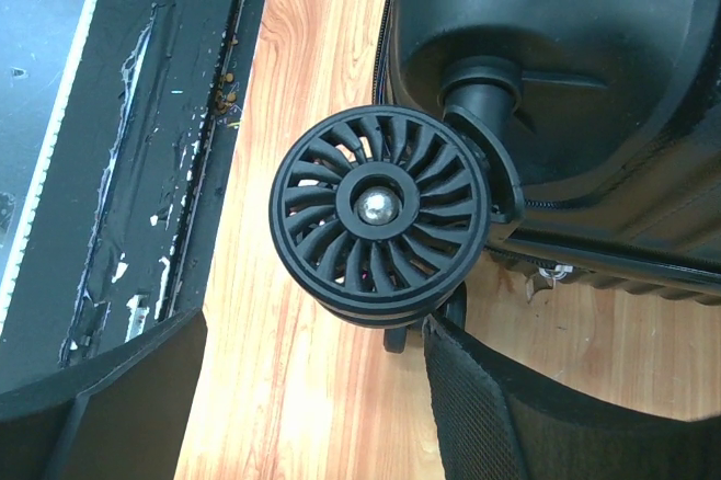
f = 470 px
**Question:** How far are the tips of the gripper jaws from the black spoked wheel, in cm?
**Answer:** 5.2 cm.

